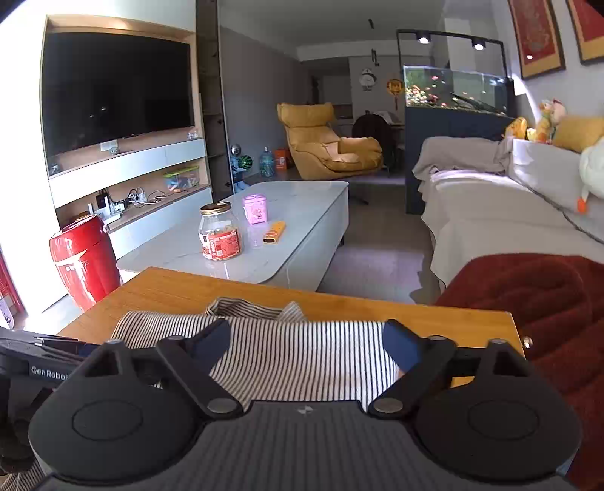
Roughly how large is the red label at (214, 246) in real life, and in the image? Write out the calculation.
Real span ≈ 10.0 cm
Endpoints: (202, 248), (238, 243)
Apparent span = √((238 - 202)² + (248 - 243)²) = 36 px
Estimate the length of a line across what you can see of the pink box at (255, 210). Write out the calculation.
Real span ≈ 10.1 cm
Endpoints: (254, 194), (257, 223)
Apparent span = √((257 - 254)² + (223 - 194)²) = 29 px
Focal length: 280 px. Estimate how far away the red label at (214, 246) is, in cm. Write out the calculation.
Depth = focal length × real span / apparent span = 280 × 10.0 / 36 = 77.8 cm
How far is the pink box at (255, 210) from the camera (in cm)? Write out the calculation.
Depth = focal length × real span / apparent span = 280 × 10.1 / 29 = 97.5 cm
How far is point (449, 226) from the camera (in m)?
0.857
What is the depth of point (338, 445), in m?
0.045
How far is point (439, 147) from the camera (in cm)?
172.7
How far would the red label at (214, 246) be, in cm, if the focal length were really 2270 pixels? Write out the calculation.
Depth = focal length × real span / apparent span = 2270 × 10.0 / 36 = 630.6 cm
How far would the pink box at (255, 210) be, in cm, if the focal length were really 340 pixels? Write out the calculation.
Depth = focal length × real span / apparent span = 340 × 10.1 / 29 = 118.4 cm
